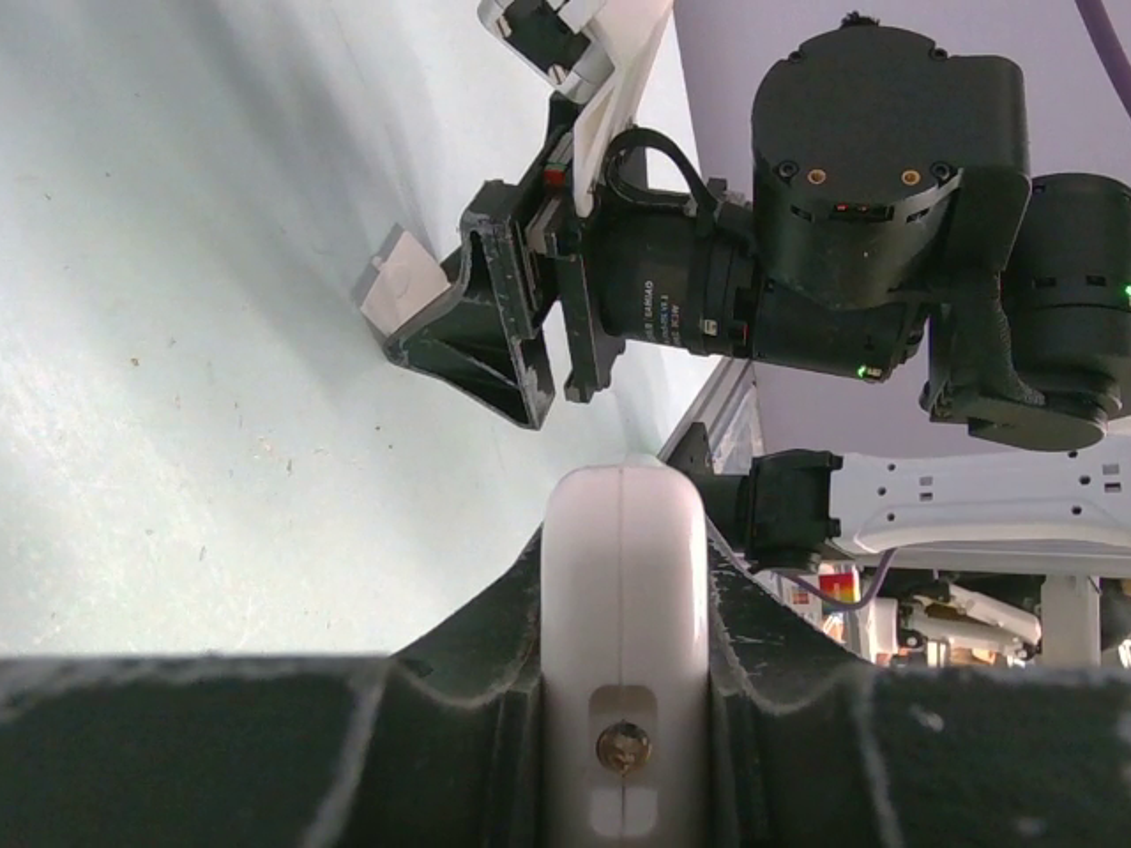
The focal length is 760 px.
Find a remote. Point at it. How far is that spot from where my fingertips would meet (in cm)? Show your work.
Where the fingertips would meet: pixel (633, 522), depth ≈ 14.9 cm
Remote: pixel (624, 583), depth ≈ 7.5 cm
Forward = object depth − fingertip depth = 7.5 − 14.9 = -7.4 cm
Right of the fingertips ≈ 0.0 cm
Down from the fingertips ≈ -0.3 cm
Total distance = √(forward² + right² + down²) = √((-7.4)² + 0.0² + (-0.3)²) = 7.4 cm
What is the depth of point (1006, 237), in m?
0.21
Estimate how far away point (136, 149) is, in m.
0.23
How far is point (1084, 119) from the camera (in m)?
0.66
